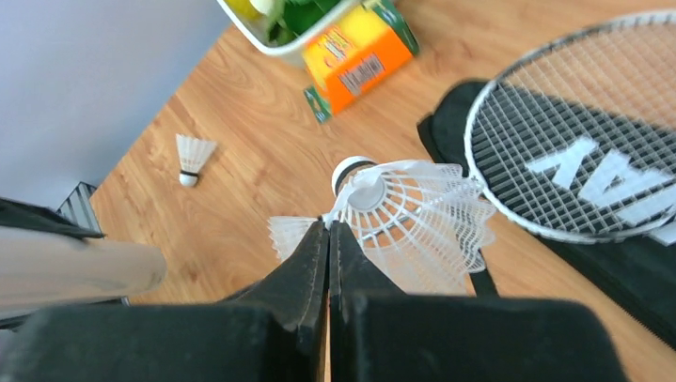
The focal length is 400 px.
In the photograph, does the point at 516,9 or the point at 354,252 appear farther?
the point at 516,9

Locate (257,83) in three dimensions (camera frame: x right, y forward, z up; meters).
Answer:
(-0.131, 0.648, 0.175)

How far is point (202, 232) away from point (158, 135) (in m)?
0.255

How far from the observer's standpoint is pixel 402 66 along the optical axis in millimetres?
517

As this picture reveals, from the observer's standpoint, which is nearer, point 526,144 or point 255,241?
point 526,144

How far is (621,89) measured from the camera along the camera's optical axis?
1.219 feet

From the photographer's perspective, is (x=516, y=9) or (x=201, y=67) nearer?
(x=516, y=9)

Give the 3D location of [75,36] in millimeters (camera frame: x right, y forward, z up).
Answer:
(-440, 655, 260)

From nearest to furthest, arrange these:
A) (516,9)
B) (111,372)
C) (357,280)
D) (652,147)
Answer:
1. (111,372)
2. (357,280)
3. (652,147)
4. (516,9)

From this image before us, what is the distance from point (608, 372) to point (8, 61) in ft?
2.732

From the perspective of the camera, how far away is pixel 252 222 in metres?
0.547

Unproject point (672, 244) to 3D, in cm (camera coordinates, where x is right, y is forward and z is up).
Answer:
(26.3, 32.0, -4.2)

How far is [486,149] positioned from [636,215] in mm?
135

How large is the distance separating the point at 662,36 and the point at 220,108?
0.579m

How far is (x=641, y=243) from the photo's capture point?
329mm

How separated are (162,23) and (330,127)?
0.423m

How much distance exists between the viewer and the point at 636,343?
0.315 m

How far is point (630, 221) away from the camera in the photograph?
336 mm

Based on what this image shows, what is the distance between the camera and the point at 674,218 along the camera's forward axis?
318 mm

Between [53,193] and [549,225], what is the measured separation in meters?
0.865

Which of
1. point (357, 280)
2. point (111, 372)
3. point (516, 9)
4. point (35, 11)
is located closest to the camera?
point (111, 372)

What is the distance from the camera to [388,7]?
47.2cm

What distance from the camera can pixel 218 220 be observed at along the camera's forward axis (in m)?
0.580
